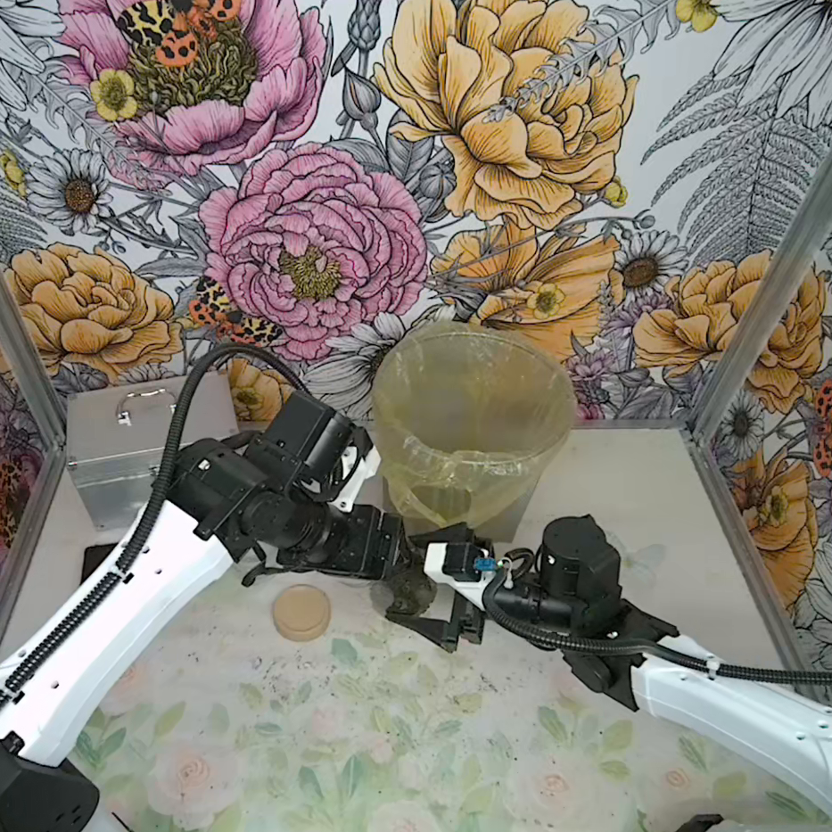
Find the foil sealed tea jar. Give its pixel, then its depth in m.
(409, 597), 0.755 m
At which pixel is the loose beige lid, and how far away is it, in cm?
(300, 612), 99.6 cm
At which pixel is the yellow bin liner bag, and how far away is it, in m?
(471, 414), 1.023 m
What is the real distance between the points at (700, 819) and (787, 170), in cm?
84.1
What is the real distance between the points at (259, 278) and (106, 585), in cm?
70.9
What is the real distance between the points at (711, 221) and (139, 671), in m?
1.037
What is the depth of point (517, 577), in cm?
69.1
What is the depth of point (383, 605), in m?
0.740
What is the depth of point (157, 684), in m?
0.922
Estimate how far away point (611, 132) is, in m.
0.889
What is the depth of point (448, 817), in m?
0.815
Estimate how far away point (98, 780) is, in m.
0.844
